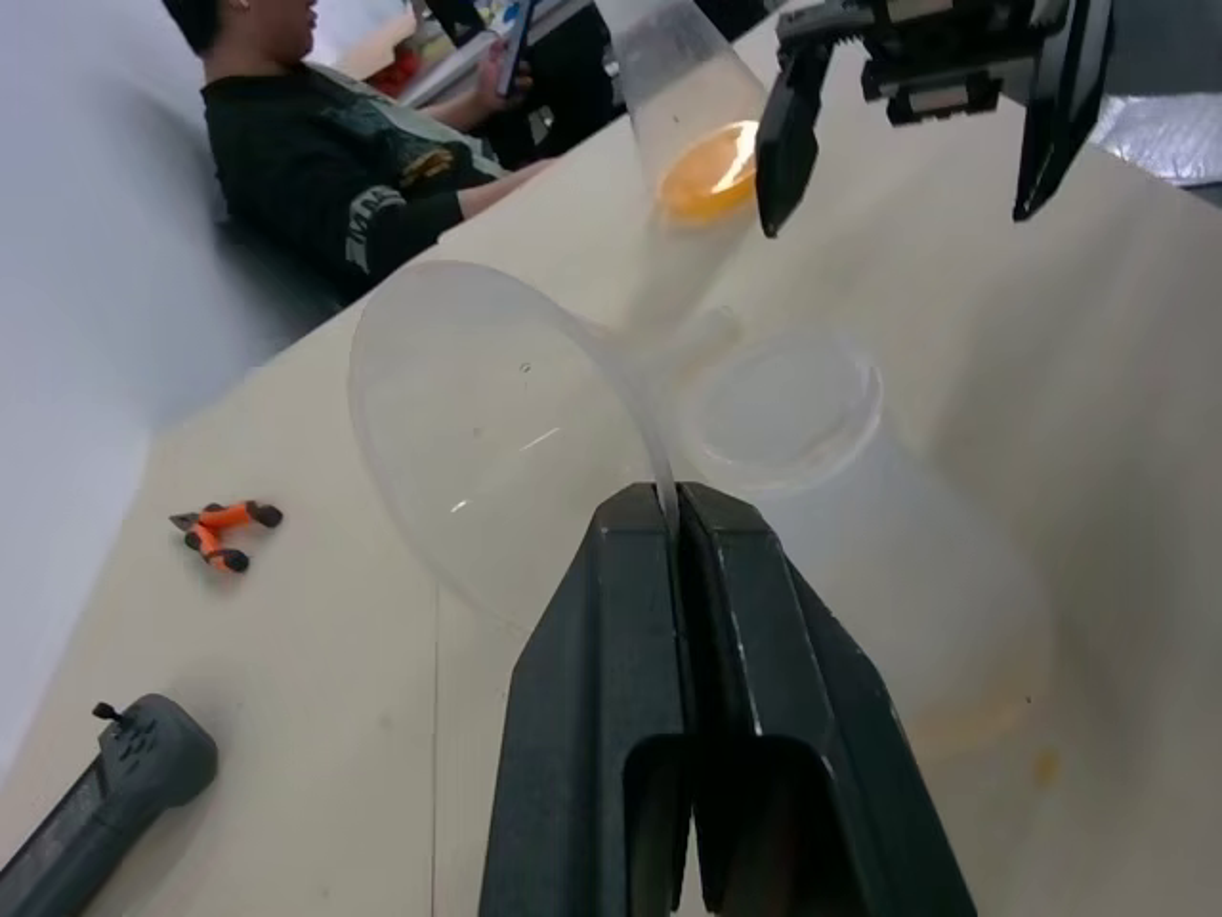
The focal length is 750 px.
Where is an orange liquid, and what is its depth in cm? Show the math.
Location: (711, 180)
Edges: (696, 144), (736, 205)
Span in pixels = √((736 - 696)² + (205 - 144)²) = 73 px
Physical span ≈ 5.0 cm
Distance from the camera = focal length × physical span / span in pixels = 750 × 5.0 / 73 = 51.4 cm
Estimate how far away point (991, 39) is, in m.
0.248
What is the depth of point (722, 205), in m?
0.499
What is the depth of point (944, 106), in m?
0.274
